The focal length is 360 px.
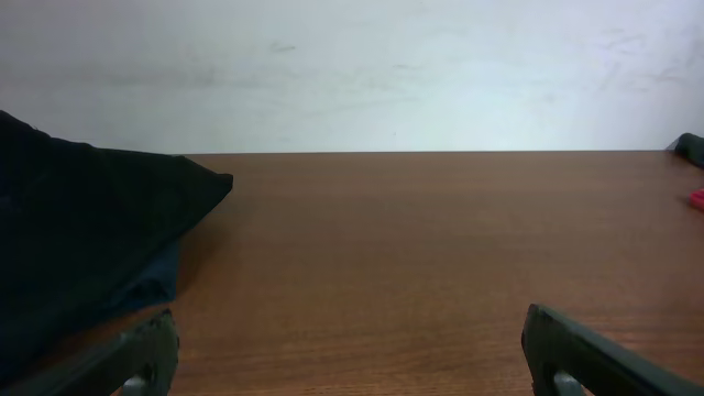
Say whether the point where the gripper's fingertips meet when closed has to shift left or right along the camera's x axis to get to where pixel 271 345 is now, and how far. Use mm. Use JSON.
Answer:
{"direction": "left", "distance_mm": 65}

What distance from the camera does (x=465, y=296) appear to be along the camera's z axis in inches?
13.34

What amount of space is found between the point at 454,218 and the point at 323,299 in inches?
8.36

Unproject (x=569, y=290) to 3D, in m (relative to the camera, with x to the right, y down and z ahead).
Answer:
(0.212, 0.090, 0.348)

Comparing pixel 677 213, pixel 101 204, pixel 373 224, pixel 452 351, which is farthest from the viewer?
pixel 677 213

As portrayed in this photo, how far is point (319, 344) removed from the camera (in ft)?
0.944

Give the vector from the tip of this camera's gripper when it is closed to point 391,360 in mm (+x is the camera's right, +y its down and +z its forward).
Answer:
(30, 92, 182)

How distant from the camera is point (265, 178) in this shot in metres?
0.536

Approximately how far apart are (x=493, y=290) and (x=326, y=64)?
0.404 m

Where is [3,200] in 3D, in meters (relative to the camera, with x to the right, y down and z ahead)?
(-0.346, 0.002, 0.349)

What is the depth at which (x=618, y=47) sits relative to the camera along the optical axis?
22.87 inches

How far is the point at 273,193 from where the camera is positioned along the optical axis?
0.500 meters

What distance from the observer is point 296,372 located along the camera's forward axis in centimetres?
26.6

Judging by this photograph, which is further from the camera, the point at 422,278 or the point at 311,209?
the point at 311,209

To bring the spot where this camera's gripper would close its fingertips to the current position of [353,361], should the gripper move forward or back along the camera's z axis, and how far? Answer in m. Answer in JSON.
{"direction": "forward", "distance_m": 0.180}

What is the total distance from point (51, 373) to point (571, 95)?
0.730 m

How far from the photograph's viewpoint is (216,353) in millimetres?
277

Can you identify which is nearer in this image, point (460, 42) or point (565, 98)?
point (460, 42)

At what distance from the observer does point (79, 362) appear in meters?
0.065

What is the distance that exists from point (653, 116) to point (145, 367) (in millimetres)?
847

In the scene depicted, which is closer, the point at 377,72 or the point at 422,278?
the point at 422,278

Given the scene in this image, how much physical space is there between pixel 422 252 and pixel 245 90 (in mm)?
375

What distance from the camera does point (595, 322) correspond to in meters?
0.314

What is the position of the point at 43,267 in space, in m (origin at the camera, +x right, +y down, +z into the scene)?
(-0.260, 0.058, 0.296)

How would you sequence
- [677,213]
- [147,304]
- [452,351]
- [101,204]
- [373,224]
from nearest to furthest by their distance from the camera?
[452,351]
[147,304]
[101,204]
[373,224]
[677,213]

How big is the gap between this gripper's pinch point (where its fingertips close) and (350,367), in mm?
199

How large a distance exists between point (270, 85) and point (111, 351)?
0.539 metres
